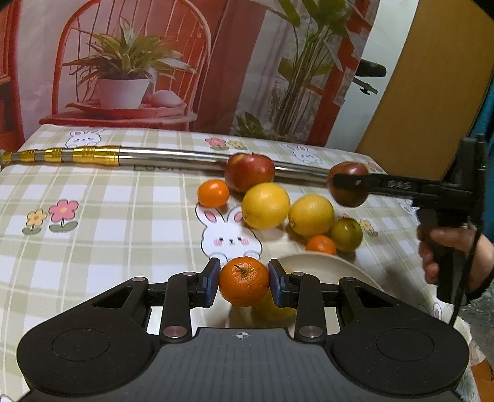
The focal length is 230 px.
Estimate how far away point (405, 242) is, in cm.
35.7
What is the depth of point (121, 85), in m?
0.468
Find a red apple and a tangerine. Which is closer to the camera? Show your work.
Red apple: pixel (246, 170), depth ≈ 29.2 cm
Tangerine: pixel (244, 278), depth ≈ 13.1 cm
Depths: 13.1 < 29.2
Answer: tangerine
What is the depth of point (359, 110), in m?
1.067
